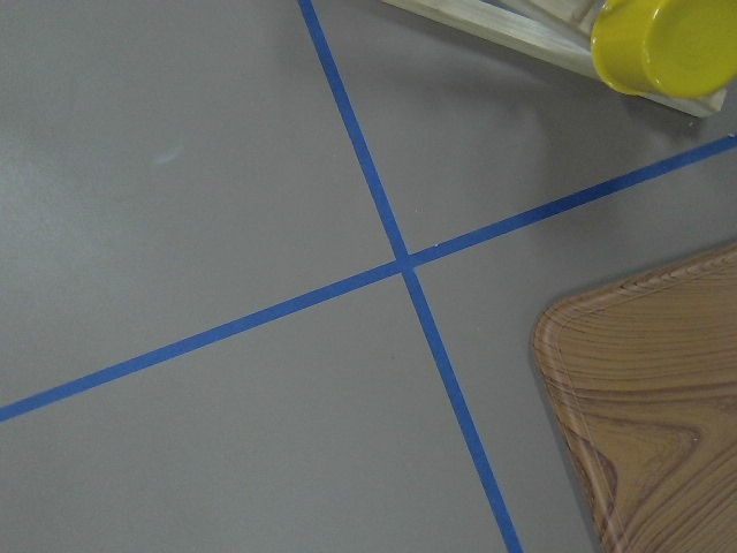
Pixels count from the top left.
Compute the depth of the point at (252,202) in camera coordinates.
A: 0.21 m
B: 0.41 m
B

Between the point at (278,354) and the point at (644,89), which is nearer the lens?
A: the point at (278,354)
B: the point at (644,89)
B

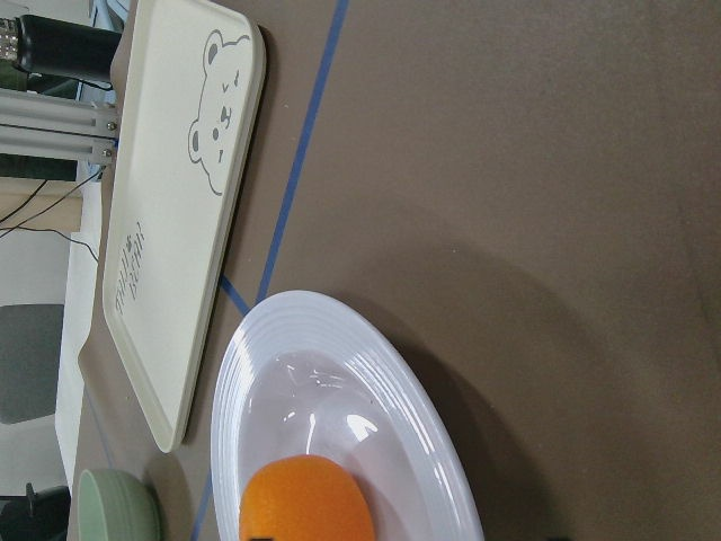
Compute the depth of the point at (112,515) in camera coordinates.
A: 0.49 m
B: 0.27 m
A

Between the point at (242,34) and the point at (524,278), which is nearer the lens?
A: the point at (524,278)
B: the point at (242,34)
A

